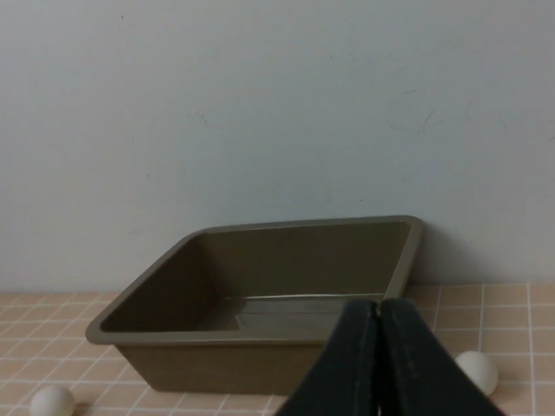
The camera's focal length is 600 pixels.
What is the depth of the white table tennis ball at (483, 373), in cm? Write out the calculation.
Actual size ~ 3.8 cm
Endpoints: (465, 352), (495, 387)
Size in the image = sqrt((495 - 465)**2 + (387 - 352)**2) = 46 px
Depth = focal length * actual size / size in the image = 600 * 3.8 / 46 = 49.6 cm
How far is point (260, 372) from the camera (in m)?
0.556
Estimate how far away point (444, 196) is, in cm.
66.0
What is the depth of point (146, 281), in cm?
65.7
